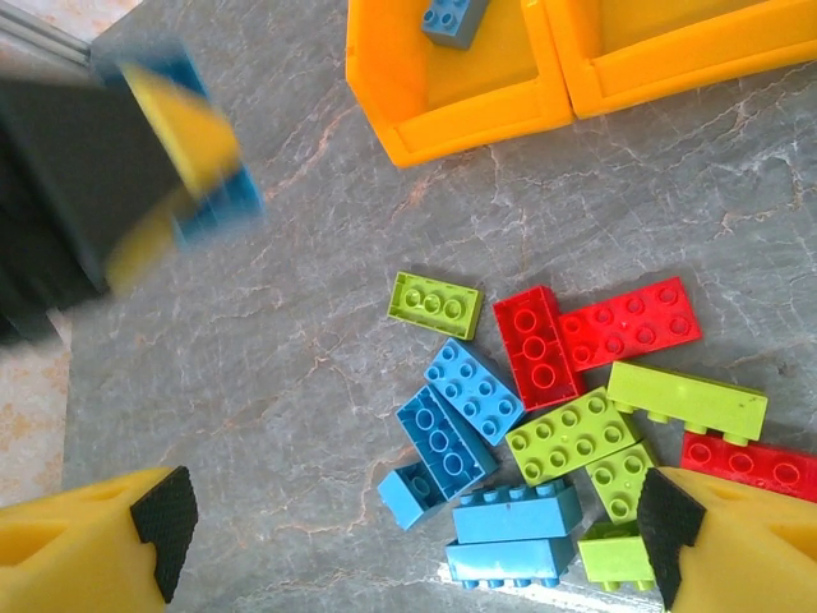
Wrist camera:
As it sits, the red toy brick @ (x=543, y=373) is 23 millimeters tall.
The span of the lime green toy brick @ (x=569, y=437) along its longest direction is 63 millimeters.
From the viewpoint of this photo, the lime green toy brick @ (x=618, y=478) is 249 millimeters away.
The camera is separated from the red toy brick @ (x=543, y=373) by 278 millimeters.
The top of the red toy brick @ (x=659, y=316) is 23 millimeters above the table.
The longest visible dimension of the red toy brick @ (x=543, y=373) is 63 millimeters.
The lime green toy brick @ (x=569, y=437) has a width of 31 millimeters.
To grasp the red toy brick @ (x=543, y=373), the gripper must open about 30 millimeters.
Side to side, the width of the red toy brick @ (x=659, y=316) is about 30 millimeters.
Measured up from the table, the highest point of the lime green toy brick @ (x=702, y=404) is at 32 millimeters.
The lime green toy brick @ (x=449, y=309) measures 31 millimeters across.
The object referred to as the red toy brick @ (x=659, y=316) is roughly 64 millimeters long.
